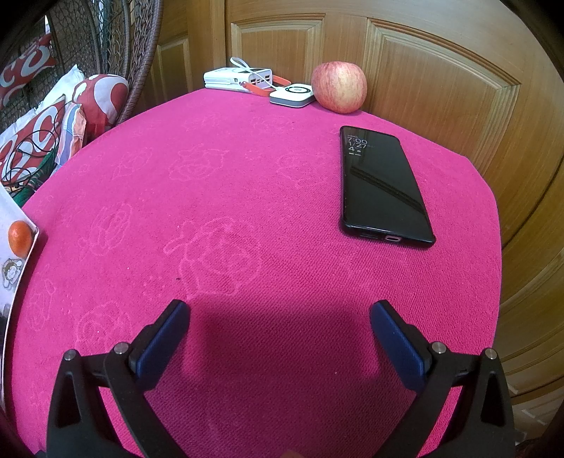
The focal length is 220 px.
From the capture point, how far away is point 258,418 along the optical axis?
79 millimetres

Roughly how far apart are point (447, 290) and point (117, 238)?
25.2cm

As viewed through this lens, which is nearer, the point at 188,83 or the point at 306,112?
the point at 306,112

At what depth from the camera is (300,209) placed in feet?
0.513

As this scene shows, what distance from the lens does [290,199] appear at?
0.534ft

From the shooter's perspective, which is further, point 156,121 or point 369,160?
point 156,121

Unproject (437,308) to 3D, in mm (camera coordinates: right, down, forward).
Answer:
(103, 46, 108)

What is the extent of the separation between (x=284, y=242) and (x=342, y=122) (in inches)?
8.22

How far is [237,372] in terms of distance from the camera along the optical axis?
0.094 metres

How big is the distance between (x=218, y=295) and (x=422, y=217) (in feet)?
0.507

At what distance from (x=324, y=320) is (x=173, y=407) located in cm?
9.7

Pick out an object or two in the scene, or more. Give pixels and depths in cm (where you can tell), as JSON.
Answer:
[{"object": "black phone", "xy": [382, 187], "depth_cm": 15.9}, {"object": "red apple", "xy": [339, 86], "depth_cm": 22.7}, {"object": "orange", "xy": [20, 238]}, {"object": "white power bank", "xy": [234, 78], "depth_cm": 32.5}]

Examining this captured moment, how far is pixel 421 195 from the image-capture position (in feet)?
0.513

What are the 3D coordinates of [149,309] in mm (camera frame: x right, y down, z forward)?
(-79, 44, 110)

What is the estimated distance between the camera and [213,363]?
0.096 m

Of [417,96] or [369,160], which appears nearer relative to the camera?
[369,160]

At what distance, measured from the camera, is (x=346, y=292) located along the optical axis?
0.391 ft

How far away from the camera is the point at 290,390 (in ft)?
0.290
